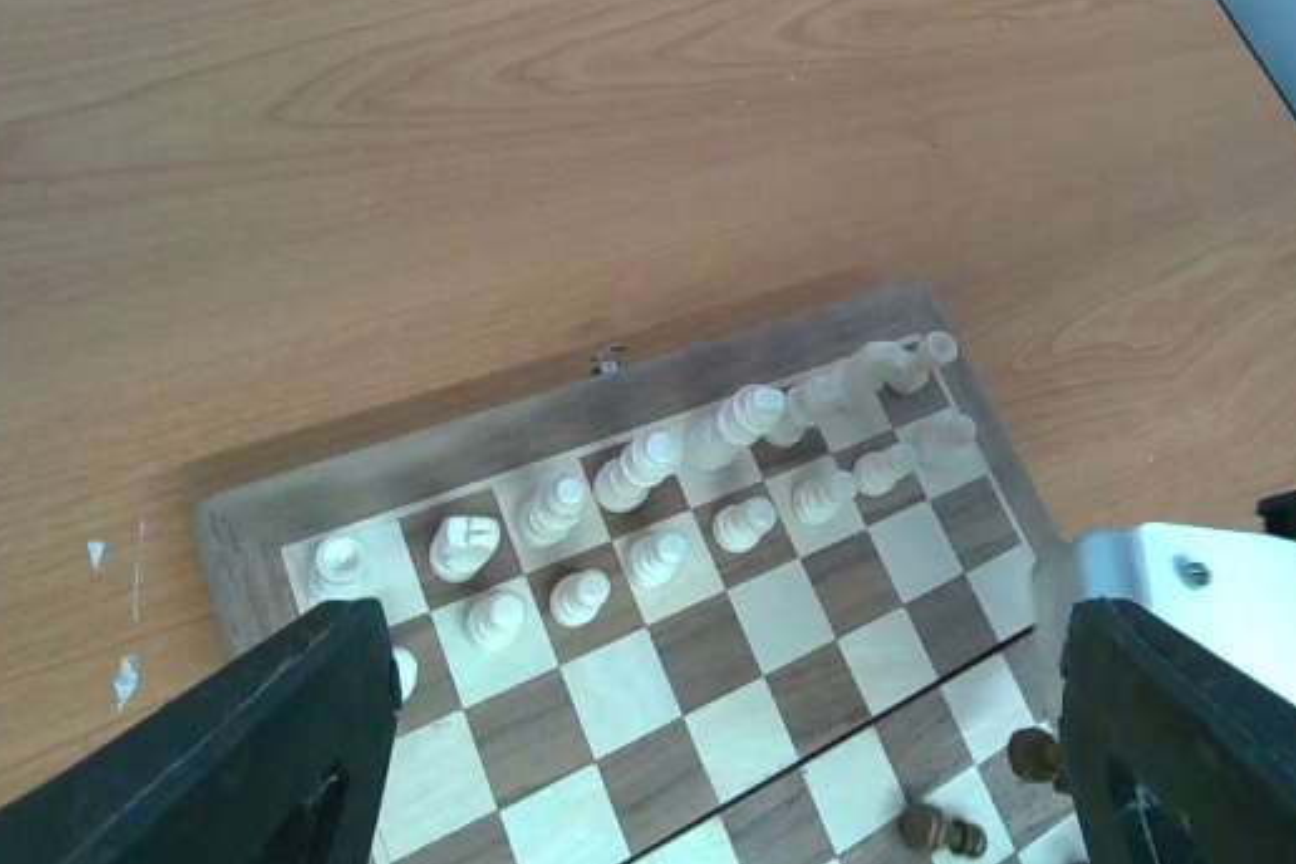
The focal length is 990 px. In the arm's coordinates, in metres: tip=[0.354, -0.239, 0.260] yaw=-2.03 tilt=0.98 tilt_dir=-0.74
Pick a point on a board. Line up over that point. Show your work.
Board: pixel (621, 754)
Where the gripper would land: (426, 770)
Error right in the image ≈ 0.056 m
Error up in the image ≈ 0.006 m
Image right, in the arm's axes = (cos(yaw), sin(yaw)) = (cos(-2.03), sin(-2.03)) = (-0.443, -0.896)
Image up, in the arm's axes = (-sin(yaw), cos(yaw)) = (0.896, -0.443)
Move = error right × image right + error up × image up = 0.056 × (-0.443, -0.896) + 0.006 × (0.896, -0.443) = (-0.019, -0.053) m
New position = tip + move = (0.354, -0.239) + (-0.019, -0.053) = (0.335, -0.292) m
Length of the move = √((-0.019)² + (-0.053)²) = 0.056 m
Lined up to begin with (within 0.02 m)? 0.056 ≥ 0.02, so no
